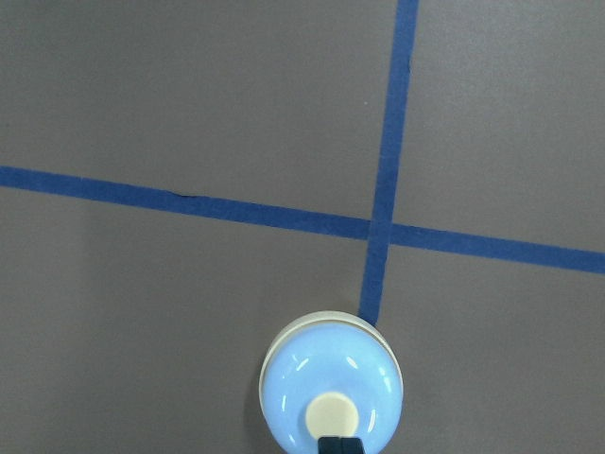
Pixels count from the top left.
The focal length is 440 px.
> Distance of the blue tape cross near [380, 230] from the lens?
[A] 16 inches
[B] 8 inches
B
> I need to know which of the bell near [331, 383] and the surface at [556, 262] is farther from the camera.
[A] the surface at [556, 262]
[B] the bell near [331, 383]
A
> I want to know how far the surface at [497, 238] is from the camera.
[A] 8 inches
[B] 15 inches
A
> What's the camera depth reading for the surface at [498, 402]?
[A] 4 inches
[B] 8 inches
B
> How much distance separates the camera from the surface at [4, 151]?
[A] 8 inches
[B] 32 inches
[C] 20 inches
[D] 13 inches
A
